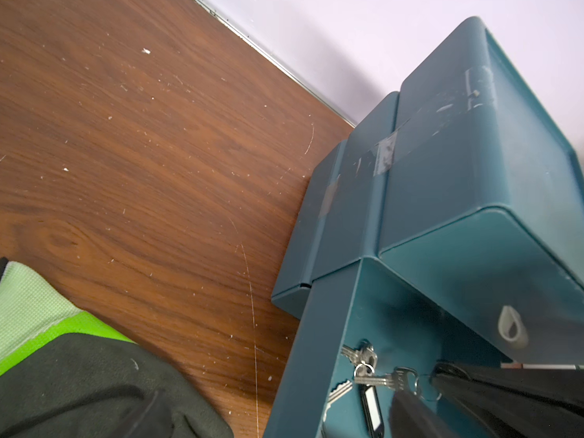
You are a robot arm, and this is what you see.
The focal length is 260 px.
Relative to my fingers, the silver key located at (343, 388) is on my right.
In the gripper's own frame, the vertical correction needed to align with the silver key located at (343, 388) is 0.11 meters down.
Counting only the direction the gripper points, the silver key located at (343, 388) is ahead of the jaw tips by 0.09 meters.
